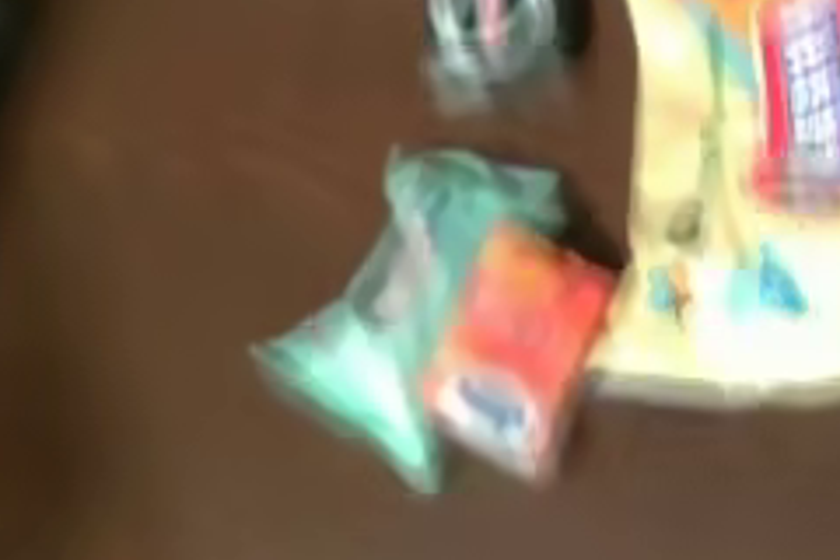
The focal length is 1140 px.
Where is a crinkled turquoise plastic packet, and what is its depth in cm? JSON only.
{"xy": [348, 362], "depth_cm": 43.8}
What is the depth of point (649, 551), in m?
0.393
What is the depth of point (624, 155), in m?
0.456
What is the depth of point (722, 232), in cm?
37.6
